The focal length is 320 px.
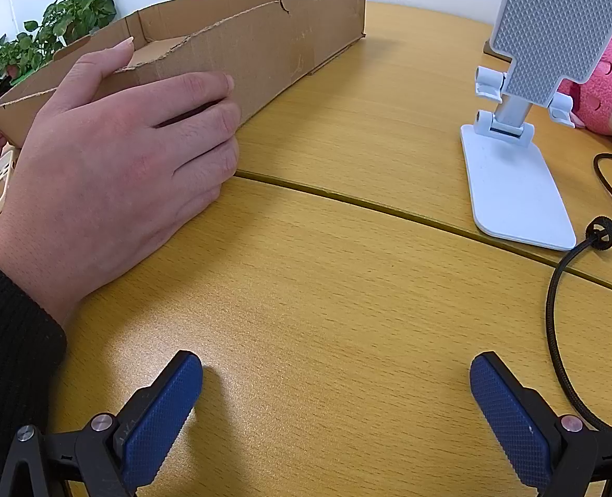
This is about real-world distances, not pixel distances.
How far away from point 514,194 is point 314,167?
12.4 centimetres

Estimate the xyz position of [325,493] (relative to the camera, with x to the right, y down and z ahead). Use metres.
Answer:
(0.005, 0.086, 0.089)

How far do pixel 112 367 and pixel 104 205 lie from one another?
2.89 inches

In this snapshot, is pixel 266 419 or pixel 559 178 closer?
pixel 266 419

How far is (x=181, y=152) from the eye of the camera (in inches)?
5.32

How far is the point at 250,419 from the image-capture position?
108 millimetres

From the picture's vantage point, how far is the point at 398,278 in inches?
5.52

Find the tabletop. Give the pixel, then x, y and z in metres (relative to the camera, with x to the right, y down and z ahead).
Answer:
(342, 297), at (0.015, 0.021, 0.137)

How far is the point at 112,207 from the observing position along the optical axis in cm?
11.9

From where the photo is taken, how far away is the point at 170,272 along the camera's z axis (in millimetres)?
153

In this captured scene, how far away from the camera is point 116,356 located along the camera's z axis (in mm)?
126

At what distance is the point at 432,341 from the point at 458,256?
48 millimetres

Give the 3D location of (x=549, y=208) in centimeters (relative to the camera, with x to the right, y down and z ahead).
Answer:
(14.6, -2.6, 15.3)

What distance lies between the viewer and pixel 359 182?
0.180 m

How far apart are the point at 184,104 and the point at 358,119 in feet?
0.447

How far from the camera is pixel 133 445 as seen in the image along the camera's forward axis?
6.1 cm

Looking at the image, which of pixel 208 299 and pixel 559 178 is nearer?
pixel 208 299

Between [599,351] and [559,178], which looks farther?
[559,178]
